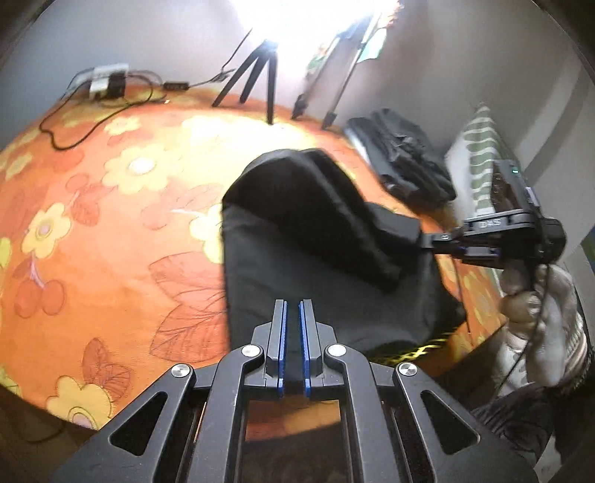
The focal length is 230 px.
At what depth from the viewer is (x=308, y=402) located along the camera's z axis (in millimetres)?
133

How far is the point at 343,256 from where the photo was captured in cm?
20.6

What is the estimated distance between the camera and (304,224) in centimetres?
19.9

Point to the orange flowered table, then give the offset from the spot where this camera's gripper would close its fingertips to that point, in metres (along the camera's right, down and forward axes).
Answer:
(111, 230), offset (-0.157, -0.049, 0.021)

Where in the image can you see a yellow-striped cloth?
(424, 349)

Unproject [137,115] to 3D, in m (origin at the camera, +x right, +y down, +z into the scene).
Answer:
(-0.263, -0.220, 0.270)

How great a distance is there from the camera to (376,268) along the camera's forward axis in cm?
20.4

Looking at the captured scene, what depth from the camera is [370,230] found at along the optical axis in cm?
20.6

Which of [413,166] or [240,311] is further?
[413,166]

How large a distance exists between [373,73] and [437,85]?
238 millimetres

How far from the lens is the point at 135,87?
0.345 metres

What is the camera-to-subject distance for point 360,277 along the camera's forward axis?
0.209 m

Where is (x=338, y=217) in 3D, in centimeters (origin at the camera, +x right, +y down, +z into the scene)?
(3.8, -2.5, 19.3)

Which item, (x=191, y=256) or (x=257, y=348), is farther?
(x=191, y=256)

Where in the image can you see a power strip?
[108,80]

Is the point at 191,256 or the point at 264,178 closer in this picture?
the point at 191,256

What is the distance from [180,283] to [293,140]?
336mm

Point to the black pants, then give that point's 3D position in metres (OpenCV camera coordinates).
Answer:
[319, 260], at (0.023, 0.012, 0.205)

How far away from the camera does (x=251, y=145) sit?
319 mm

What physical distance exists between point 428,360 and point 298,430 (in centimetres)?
16.6

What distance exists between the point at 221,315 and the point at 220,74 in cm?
42.8
